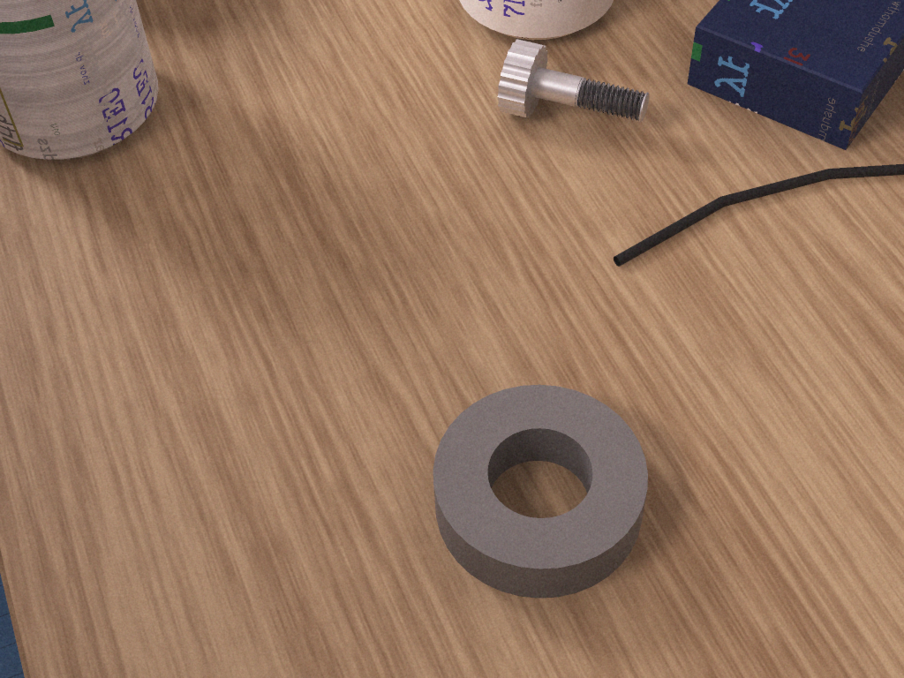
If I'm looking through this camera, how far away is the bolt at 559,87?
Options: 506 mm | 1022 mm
506 mm
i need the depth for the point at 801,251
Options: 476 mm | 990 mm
476 mm
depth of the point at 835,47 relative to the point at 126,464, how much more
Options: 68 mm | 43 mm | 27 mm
68 mm
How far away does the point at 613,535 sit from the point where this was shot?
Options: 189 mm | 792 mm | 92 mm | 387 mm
387 mm
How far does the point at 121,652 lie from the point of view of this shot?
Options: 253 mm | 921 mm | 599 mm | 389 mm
389 mm
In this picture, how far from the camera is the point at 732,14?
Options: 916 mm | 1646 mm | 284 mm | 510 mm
510 mm
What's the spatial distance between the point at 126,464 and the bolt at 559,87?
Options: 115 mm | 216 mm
216 mm
